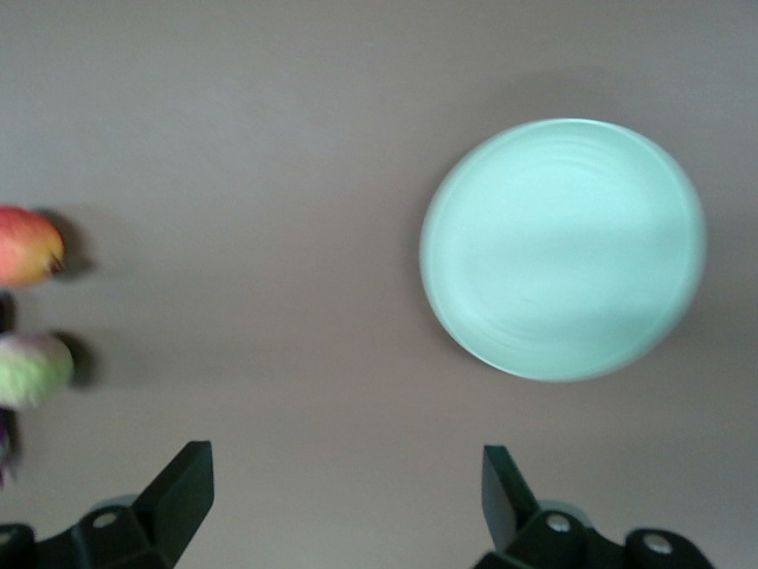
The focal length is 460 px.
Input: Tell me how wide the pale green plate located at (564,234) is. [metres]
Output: 0.246
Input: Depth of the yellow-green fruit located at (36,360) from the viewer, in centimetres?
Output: 45.4
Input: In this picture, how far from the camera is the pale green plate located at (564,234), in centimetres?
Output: 40.7
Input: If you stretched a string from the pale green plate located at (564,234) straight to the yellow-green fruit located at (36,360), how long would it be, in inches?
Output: 20.7
